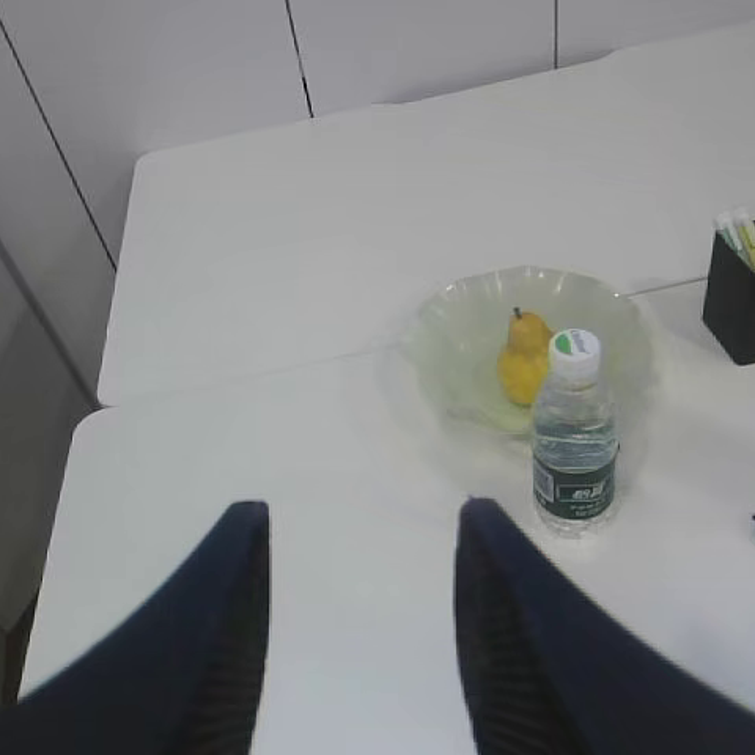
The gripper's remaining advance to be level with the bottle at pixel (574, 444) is 36.8 cm.
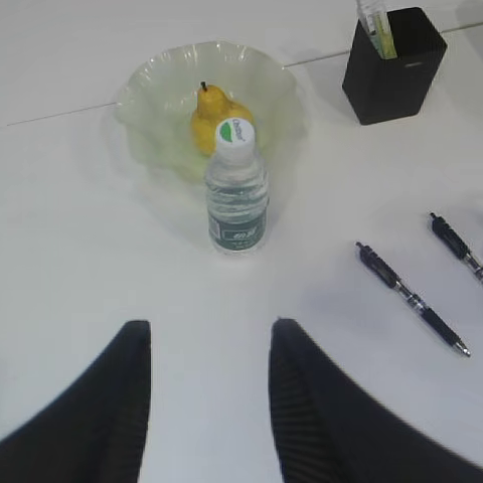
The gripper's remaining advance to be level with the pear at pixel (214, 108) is 44.9 cm.
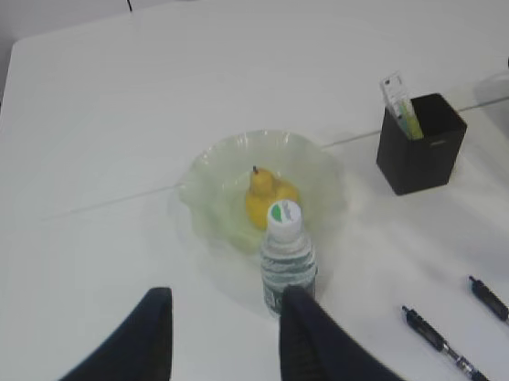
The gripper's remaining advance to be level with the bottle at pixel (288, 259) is 28.3 cm.
